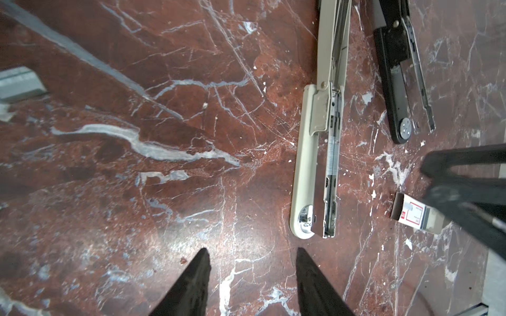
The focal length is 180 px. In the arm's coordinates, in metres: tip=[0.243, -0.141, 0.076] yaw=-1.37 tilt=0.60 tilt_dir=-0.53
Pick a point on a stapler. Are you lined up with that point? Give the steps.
Stapler: at (313, 211)
Where the gripper would land if it went straight down: (217, 216)
Error right in the image ≈ 0.093 m
Error up in the image ≈ -0.003 m
Image right, in the arm's axes = (cos(yaw), sin(yaw)) = (cos(-1.37), sin(-1.37)) = (0.199, -0.980)
Image up, in the arm's axes = (-sin(yaw), cos(yaw)) = (0.980, 0.199)
Move = error right × image right + error up × image up = 0.093 × (0.199, -0.980) + (-0.003) × (0.980, 0.199) = (0.016, -0.092) m
New position = tip + move = (0.243, -0.141) + (0.016, -0.092) = (0.259, -0.233) m
Distance to move = √(0.016² + (-0.092)²) = 0.093 m
Lined up (within 0.02 m)? 0.093 ≥ 0.02, so no
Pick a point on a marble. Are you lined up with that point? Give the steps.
Marble: at (148, 158)
Where the gripper would land if it went straight down: (217, 216)
Error right in the image ≈ -0.052 m
Error up in the image ≈ 0.048 m
Image right, in the arm's axes = (cos(yaw), sin(yaw)) = (cos(-1.37), sin(-1.37)) = (0.199, -0.980)
Image up, in the arm's axes = (-sin(yaw), cos(yaw)) = (0.980, 0.199)
Move = error right × image right + error up × image up = -0.052 × (0.199, -0.980) + 0.048 × (0.980, 0.199) = (0.037, 0.061) m
New position = tip + move = (0.243, -0.141) + (0.037, 0.061) = (0.280, -0.080) m
Distance to move = √(0.037² + 0.061²) = 0.071 m
Lined up (within 0.02 m)? 0.071 ≥ 0.02, so no
